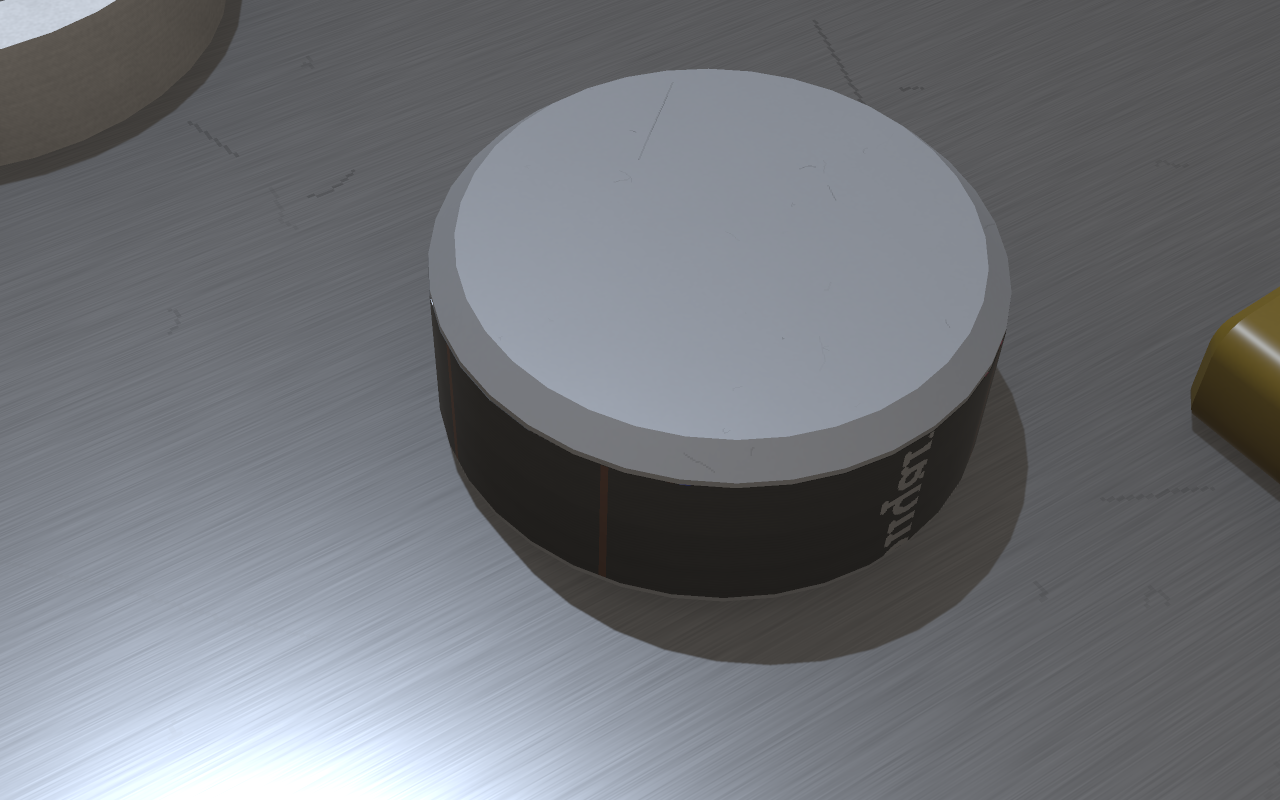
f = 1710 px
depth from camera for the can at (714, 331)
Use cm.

23.4cm

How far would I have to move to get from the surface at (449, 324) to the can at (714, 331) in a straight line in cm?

3.7cm

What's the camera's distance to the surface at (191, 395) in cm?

27.0cm

